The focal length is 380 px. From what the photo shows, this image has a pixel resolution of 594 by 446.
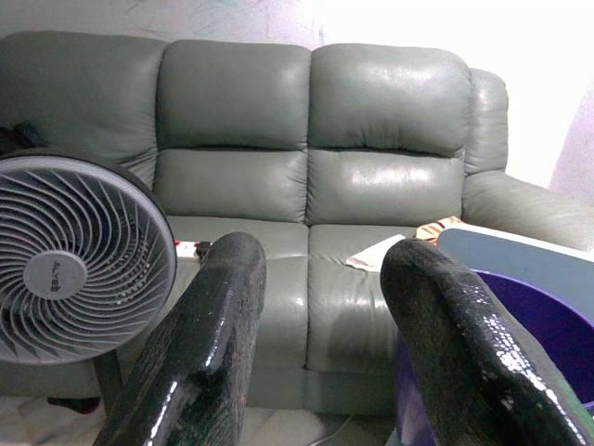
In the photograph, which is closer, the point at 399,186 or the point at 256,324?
the point at 256,324

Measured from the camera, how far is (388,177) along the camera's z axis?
1.235m

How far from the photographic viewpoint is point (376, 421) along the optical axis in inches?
39.25

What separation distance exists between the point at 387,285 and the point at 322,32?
1.498 metres

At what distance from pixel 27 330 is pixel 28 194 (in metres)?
0.163

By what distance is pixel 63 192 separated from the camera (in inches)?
15.82

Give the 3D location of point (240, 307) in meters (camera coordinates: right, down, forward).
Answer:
(-0.011, 0.015, 0.067)

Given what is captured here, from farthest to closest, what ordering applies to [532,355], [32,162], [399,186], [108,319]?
[399,186]
[108,319]
[32,162]
[532,355]

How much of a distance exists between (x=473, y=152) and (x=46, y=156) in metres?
1.252

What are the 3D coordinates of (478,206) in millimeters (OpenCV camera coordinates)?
(556, -45, 1185)

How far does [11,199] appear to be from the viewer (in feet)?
1.297

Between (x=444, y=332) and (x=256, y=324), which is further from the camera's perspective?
(x=256, y=324)

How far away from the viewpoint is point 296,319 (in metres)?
0.805

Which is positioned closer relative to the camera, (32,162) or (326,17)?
(32,162)

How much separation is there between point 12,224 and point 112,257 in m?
0.105

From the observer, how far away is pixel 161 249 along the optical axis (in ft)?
1.530

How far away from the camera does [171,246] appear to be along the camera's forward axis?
472mm

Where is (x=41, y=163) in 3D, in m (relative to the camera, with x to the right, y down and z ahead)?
(-0.275, -0.061, 0.393)

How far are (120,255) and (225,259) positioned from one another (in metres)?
0.422

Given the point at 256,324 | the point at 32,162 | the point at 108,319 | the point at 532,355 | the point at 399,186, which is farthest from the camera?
the point at 399,186

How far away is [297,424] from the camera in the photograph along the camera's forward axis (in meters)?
0.979

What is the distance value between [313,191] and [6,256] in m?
0.933

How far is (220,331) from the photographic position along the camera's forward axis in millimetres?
60
